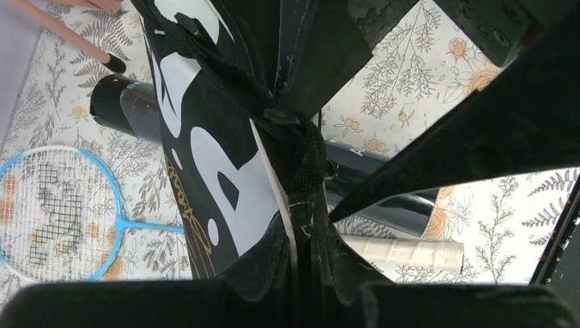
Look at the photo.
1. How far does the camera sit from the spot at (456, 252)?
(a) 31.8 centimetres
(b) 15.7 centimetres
a
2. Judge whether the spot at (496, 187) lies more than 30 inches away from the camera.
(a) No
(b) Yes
a
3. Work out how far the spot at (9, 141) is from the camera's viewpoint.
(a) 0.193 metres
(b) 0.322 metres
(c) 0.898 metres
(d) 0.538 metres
d
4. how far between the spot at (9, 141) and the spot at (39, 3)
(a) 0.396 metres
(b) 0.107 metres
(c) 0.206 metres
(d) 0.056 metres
c
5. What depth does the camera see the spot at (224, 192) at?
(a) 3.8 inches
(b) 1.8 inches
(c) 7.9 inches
c
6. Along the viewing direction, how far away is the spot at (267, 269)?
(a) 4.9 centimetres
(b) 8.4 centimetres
b
